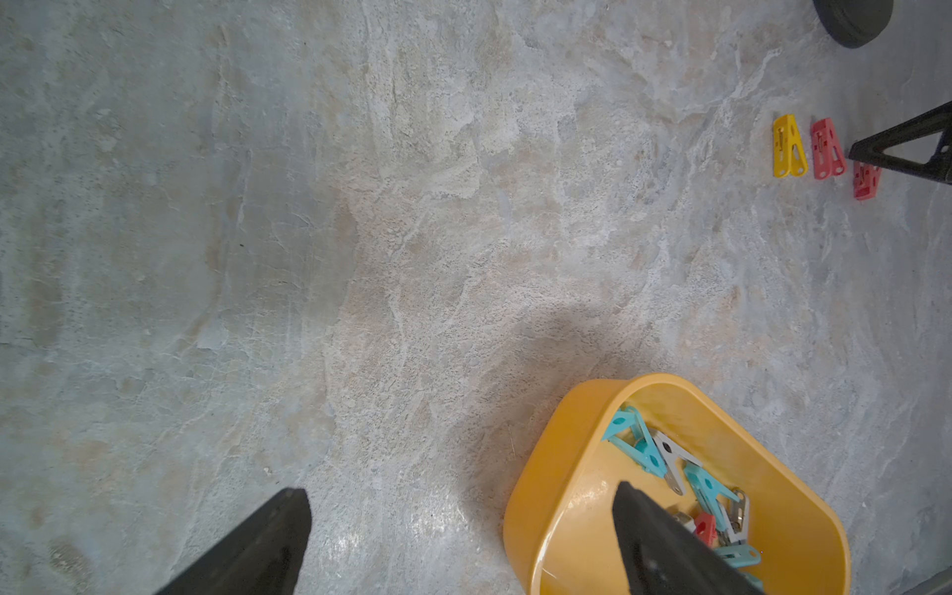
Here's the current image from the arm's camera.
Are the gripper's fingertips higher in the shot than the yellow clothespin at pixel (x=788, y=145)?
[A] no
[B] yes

A

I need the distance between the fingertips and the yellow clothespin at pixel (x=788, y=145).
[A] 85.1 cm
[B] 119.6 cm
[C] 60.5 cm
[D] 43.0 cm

D

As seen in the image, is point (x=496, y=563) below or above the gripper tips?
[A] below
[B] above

A

